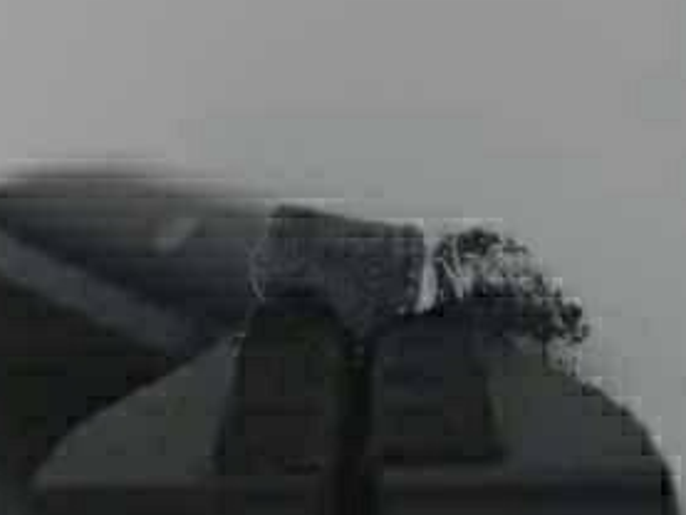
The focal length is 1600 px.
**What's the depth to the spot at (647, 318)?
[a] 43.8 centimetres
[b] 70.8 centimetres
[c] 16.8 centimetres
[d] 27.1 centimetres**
[b] 70.8 centimetres

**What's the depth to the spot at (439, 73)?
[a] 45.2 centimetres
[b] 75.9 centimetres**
[b] 75.9 centimetres

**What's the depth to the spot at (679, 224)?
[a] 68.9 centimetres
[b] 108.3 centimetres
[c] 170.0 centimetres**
[a] 68.9 centimetres

